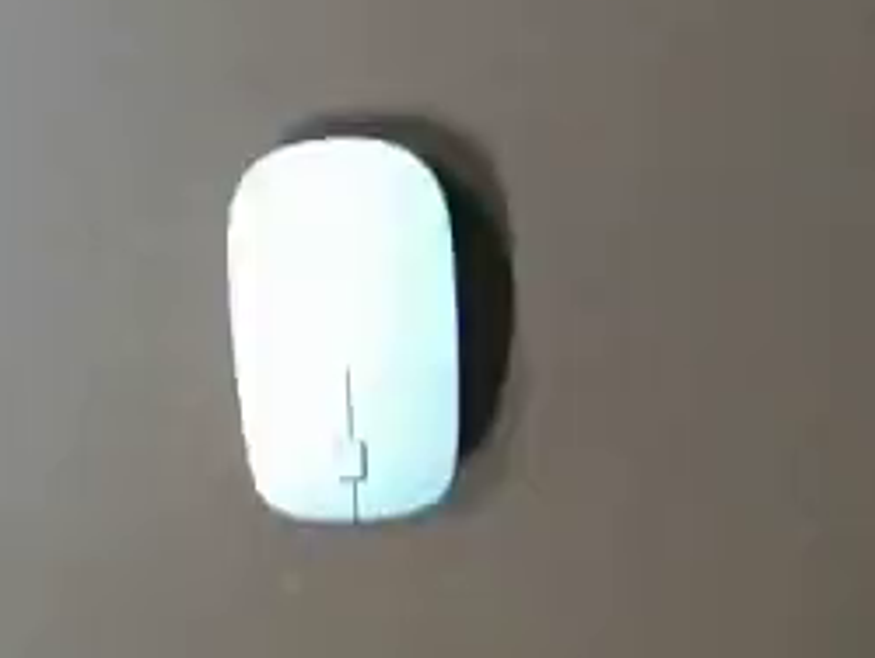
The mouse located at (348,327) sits 36.1 cm from the camera.
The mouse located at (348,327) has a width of 6.1 cm.
